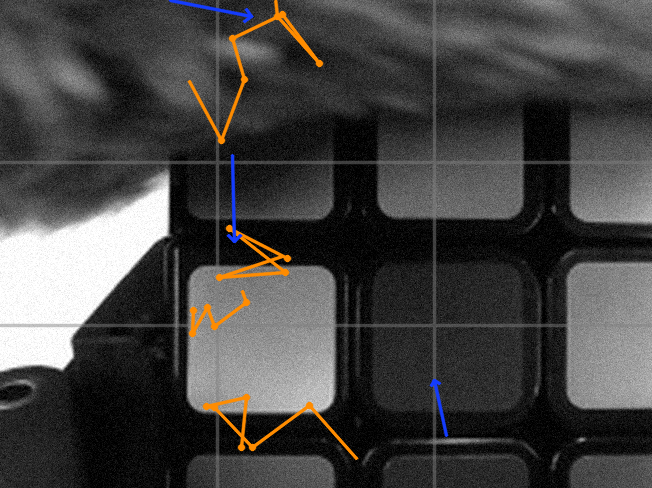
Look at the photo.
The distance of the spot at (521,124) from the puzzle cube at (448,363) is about 2.7 cm.
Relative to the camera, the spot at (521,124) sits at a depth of 6.8 cm.
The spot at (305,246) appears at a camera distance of 7.1 cm.
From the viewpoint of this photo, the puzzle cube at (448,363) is 6.9 cm away.
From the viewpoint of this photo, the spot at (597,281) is 6.8 cm away.
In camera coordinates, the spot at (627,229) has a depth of 6.8 cm.
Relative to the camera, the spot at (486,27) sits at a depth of 6.3 cm.
